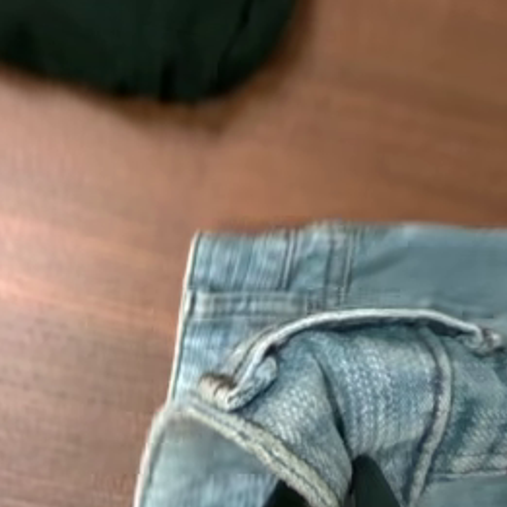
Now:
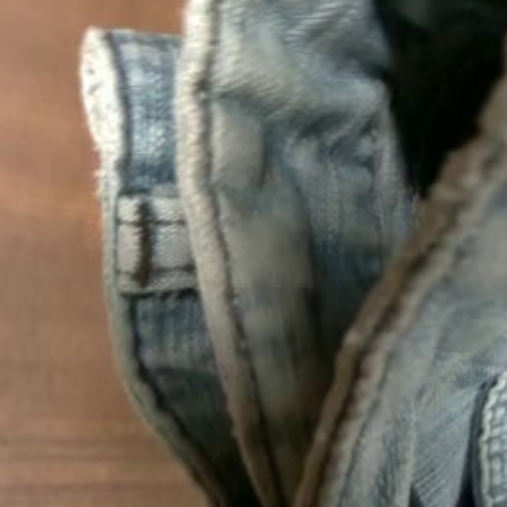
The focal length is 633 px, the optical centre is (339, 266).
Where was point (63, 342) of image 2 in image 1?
[125, 426]
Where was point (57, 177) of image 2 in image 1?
[134, 294]
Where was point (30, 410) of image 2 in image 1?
[93, 482]
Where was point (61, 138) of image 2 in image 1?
[140, 265]
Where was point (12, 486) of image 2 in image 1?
out of view
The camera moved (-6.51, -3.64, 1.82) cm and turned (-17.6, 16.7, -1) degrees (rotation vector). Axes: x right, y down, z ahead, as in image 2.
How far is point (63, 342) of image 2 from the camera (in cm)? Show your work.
Match in image 1: (125, 426)
Lens distortion: small
Corrected for the turn = (125, 426) rotated by (17.6, -16.7, 1) degrees = (-102, 230)
Parallax in x = -102 - 63 = -165 px
Pixels from centre = -102 - 339 = -441 px
Depth = (focal length × move right - pixels from centre × move ahead) / parallax = (633 × (-6.51) - (-441) × 1.82) / (-165) = (-4120.83 - (-802.62)) / (-165) = -3318.21 / (-165) = 20.1 cm
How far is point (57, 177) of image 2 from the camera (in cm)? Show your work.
Match in image 1: (134, 294)
Lens distortion: small
Corrected for the turn = (134, 294) rotated by (17.6, -16.7, 1) degrees = (-112, 76)
Parallax in x = -112 - 57 = -169 px
Pixels from centre = -112 - 339 = -451 px
Depth = (focal length × move right - pixels from centre × move ahead) / parallax = (633 × (-6.51) - (-451) × 1.82) / (-169) = (-4120.83 - (-820.82)) / (-169) = -3300.01 / (-169) = 19.5 cm
